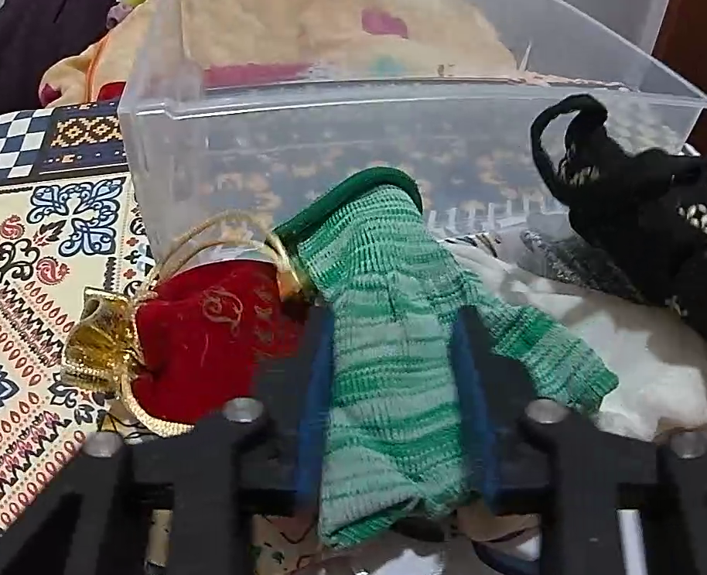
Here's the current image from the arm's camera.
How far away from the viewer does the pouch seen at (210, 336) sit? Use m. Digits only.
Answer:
0.120
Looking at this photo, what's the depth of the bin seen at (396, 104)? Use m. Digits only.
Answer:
0.134
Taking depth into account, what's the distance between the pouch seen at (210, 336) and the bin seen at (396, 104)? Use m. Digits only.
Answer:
0.085
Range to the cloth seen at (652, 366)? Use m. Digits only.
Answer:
0.119
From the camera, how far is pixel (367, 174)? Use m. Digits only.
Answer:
0.139
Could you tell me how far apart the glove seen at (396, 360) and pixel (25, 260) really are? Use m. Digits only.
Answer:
0.165
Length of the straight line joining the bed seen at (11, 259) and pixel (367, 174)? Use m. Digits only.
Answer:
0.160
